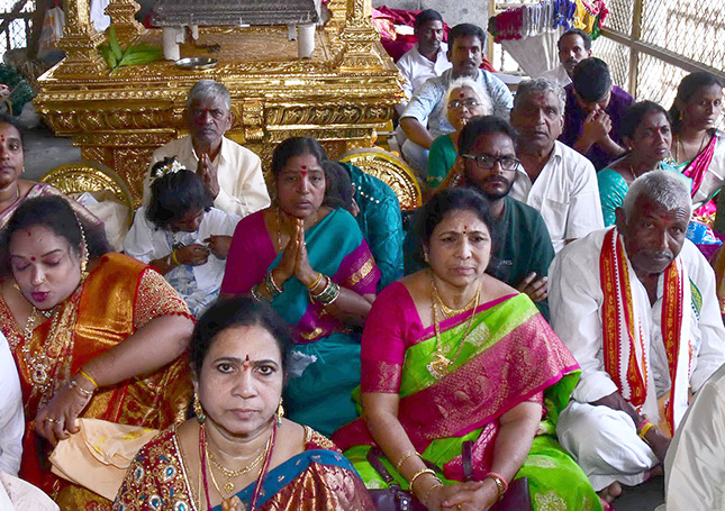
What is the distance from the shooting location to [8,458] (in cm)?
238

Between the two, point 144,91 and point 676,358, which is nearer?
point 676,358

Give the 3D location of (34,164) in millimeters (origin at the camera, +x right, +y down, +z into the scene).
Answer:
(-2664, -737, 7586)

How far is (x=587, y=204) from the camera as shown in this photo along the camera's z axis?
3990 millimetres

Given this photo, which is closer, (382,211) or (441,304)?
(441,304)

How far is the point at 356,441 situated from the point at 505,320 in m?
0.59

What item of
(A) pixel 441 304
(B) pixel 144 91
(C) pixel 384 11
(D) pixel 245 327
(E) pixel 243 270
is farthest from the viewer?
(C) pixel 384 11

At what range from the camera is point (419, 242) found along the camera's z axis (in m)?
2.89

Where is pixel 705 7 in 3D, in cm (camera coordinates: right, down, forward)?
(217, -158, 602)

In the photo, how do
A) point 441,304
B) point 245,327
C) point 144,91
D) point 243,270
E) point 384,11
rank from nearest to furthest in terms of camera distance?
point 245,327, point 441,304, point 243,270, point 144,91, point 384,11

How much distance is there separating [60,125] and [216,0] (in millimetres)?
1221

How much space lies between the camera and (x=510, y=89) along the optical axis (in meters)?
6.89

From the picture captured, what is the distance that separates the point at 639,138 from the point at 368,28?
177 cm

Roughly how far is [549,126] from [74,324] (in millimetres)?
2236

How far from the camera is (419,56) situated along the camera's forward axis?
6.51 m

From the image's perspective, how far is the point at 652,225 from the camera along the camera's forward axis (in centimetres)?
290

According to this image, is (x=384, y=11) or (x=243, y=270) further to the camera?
(x=384, y=11)

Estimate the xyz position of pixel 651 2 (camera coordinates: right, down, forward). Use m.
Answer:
(2.10, -1.84, 6.88)

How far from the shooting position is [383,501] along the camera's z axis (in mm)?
2510

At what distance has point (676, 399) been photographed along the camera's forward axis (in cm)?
307

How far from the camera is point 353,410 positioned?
3.21 meters

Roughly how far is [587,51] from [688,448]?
4226 millimetres

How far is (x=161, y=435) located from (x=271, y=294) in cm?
118
